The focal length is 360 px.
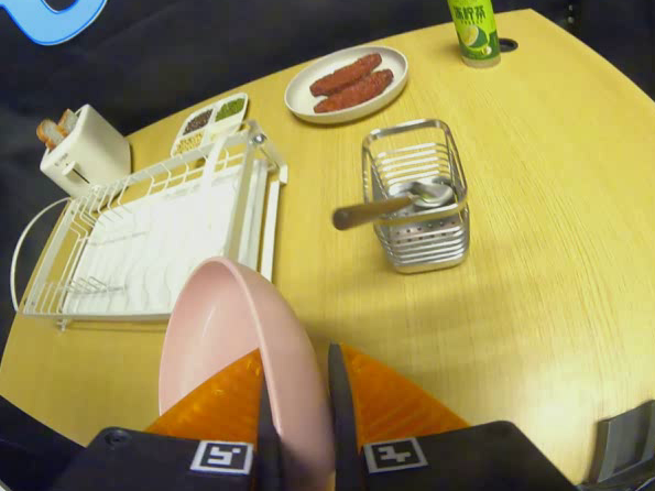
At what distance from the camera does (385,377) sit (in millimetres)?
118

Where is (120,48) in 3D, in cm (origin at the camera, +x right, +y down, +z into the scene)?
(-45.2, -47.7, 57.5)

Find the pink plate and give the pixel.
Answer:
(228, 330)

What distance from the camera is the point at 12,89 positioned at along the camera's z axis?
578mm

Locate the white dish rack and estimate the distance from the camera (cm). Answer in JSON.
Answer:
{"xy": [146, 243], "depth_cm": 48.7}

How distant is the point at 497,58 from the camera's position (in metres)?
0.42

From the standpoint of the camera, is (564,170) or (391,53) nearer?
(564,170)

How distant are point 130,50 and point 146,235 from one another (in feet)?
1.62

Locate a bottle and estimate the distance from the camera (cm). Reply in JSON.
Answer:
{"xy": [470, 7], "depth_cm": 34.4}

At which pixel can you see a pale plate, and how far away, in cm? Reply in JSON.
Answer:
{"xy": [391, 71], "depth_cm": 49.5}

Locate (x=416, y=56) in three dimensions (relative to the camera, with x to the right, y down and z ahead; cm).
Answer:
(16.1, -36.7, 52.8)

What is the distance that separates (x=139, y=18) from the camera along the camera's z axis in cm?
52.1

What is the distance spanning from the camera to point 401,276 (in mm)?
334

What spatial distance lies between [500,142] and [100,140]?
25.70 inches

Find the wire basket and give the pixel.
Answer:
(429, 249)

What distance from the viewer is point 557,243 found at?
289mm

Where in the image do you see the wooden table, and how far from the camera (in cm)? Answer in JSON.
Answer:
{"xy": [586, 253], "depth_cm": 27.1}

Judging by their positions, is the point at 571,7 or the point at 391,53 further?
the point at 571,7

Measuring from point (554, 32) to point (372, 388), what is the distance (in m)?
0.71

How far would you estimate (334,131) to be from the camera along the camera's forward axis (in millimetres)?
487

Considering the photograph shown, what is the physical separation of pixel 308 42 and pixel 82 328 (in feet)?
2.47

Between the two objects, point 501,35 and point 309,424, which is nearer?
point 309,424

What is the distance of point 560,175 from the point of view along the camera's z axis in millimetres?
322
